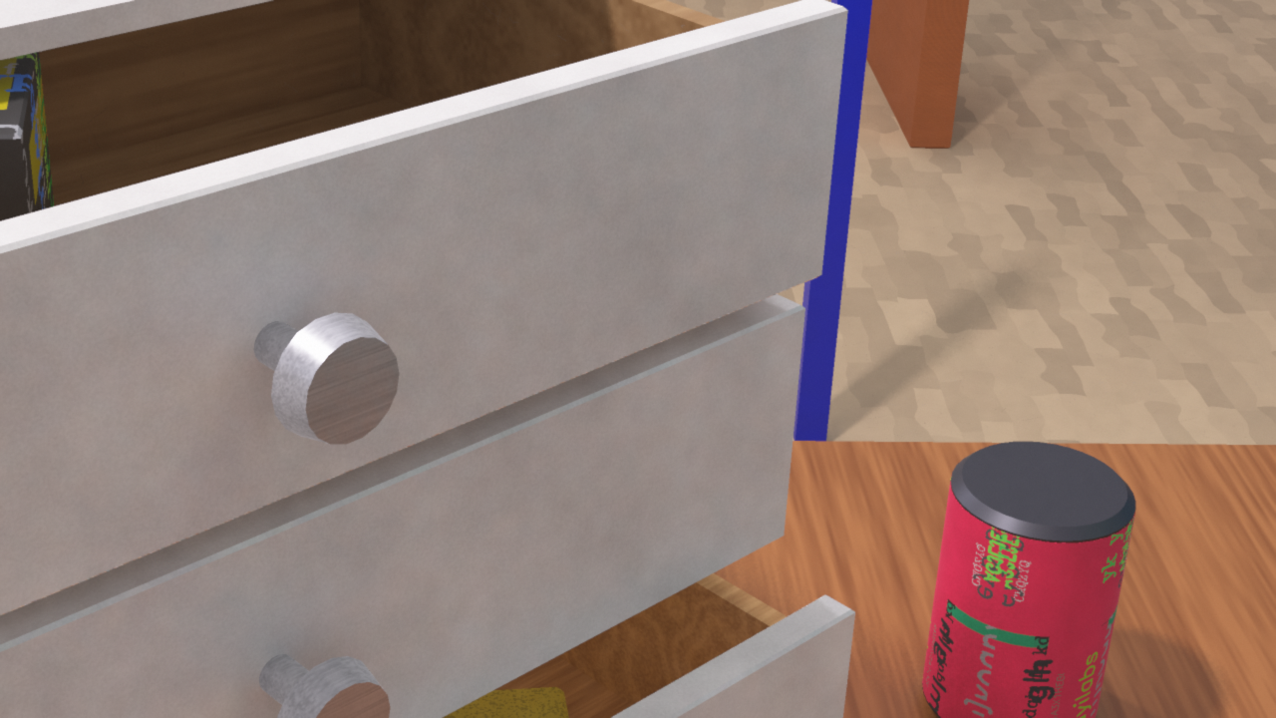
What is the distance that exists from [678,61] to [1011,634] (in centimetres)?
38.1

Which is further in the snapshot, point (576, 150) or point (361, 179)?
point (576, 150)

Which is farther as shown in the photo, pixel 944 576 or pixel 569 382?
pixel 944 576

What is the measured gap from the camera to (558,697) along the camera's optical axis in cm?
62.3

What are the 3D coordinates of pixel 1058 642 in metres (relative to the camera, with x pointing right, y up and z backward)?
(0.167, -0.113, -0.788)

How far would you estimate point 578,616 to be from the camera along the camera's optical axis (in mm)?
545

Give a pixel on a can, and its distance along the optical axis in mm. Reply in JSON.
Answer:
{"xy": [1027, 583], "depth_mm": 776}

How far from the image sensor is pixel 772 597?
2.981 ft

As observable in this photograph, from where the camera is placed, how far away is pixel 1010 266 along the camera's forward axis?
9.282ft

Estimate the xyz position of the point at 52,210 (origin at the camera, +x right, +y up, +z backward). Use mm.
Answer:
(-114, 29, -384)

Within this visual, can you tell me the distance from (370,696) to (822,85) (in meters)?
0.202

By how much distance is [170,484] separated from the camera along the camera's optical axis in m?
0.418

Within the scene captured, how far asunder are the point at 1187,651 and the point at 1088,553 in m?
0.147

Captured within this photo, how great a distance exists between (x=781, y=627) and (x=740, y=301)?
0.105 meters

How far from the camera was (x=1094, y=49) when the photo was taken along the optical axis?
3.720 metres

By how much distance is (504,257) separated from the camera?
46.5cm

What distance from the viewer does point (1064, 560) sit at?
2.525 feet

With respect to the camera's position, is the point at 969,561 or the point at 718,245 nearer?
the point at 718,245
